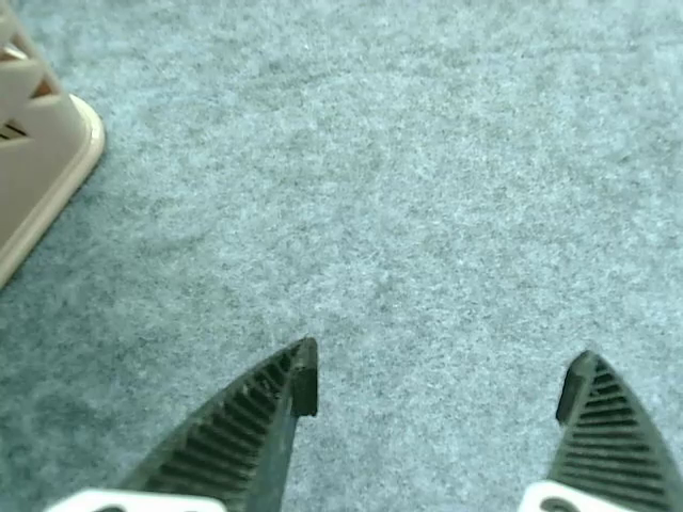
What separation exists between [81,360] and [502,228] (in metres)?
0.15

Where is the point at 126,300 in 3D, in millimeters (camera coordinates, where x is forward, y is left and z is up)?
(160, 76, -15)

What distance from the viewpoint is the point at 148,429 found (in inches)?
5.88

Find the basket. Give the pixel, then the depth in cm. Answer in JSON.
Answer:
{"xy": [42, 159], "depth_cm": 15.3}

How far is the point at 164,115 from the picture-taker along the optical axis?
0.18m

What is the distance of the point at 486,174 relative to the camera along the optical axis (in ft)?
0.61

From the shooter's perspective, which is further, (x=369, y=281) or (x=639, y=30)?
(x=639, y=30)

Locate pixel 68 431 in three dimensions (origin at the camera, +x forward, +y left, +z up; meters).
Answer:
(0.147, 0.087, -0.053)

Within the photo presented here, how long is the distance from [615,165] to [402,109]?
0.290 ft

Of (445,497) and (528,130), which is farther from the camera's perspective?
(528,130)

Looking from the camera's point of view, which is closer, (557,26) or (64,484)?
(64,484)

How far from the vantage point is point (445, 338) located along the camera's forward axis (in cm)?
16.6

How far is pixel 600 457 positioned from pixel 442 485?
8.7cm

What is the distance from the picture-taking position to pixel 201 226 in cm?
17.0

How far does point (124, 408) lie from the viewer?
0.494 ft

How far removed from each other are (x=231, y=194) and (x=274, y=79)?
5.2 centimetres

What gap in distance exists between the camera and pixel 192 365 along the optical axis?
6.15 inches

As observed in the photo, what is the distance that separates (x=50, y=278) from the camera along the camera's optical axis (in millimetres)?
160
